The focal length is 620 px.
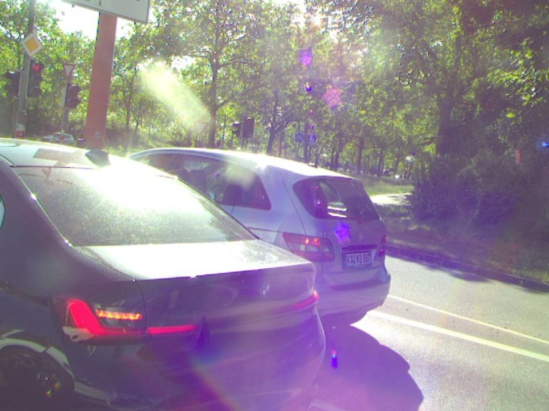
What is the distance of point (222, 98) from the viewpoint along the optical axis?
35608 mm

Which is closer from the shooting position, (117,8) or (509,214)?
(117,8)

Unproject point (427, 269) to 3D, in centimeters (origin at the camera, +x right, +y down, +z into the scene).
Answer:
(298, 118, 1182)

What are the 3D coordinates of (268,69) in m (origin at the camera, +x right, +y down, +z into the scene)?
(-0.35, -8.18, 38.08)

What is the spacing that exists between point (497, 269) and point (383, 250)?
22.1 ft

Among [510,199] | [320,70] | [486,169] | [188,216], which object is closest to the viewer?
[188,216]

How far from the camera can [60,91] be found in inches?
2865

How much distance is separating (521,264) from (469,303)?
430 centimetres

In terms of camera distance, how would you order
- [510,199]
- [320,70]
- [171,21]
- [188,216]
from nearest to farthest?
[188,216] → [510,199] → [320,70] → [171,21]

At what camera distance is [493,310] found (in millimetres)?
8328

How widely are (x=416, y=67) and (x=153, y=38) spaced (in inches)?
631

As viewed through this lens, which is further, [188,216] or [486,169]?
[486,169]

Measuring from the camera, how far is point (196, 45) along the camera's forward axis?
33.3 meters

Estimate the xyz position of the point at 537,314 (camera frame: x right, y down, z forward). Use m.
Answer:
(3.67, 1.46, 8.47)

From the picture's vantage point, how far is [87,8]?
12.9 meters

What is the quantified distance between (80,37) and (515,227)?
2861 inches

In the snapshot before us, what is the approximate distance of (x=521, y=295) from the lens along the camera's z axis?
10122mm

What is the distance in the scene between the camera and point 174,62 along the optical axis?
34210 mm

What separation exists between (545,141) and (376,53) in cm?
1711

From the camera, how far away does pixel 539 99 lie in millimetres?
13334

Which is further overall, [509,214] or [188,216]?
[509,214]

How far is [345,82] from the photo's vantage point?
1149 inches

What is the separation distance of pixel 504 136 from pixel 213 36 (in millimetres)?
22761
